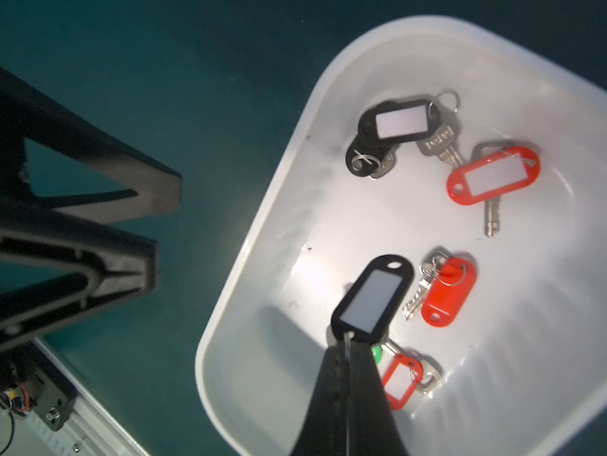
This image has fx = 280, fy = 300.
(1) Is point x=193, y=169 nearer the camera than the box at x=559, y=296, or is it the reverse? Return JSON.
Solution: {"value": "box at x=559, y=296"}
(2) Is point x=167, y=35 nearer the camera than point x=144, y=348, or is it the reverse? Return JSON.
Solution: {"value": "point x=167, y=35"}
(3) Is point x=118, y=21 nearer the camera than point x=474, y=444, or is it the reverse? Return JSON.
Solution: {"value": "point x=474, y=444"}
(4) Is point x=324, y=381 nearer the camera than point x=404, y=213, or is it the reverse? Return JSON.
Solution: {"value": "point x=324, y=381"}
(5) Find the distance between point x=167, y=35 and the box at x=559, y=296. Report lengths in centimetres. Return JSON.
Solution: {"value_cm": 30.5}
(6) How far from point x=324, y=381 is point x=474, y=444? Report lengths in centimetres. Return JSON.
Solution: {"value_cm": 12.5}
